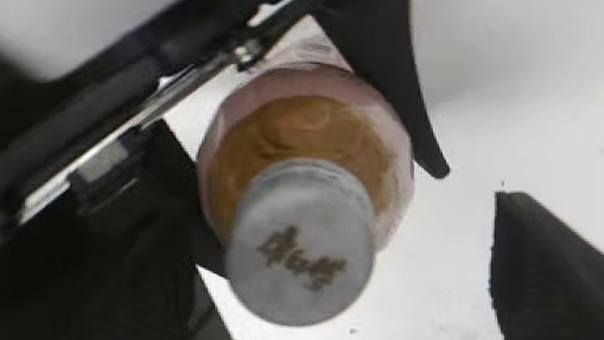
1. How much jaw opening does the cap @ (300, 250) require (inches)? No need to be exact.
It measures about 1 in.
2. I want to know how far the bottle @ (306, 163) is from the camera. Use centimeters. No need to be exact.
12 cm, roughly.
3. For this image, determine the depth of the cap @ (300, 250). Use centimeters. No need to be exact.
That's 11 cm.
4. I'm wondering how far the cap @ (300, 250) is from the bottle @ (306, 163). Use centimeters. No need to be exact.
It comes to 2 cm.
